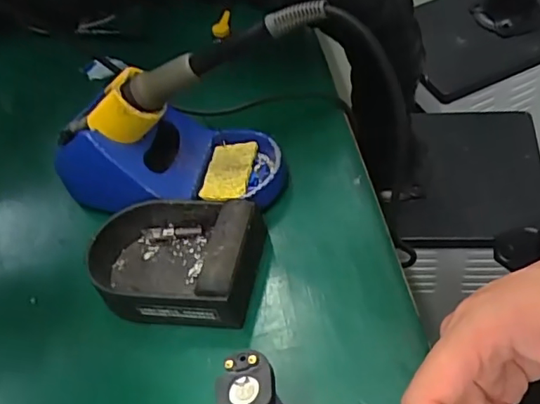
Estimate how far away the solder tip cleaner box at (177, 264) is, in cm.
34.3
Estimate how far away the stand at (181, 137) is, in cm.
37.6
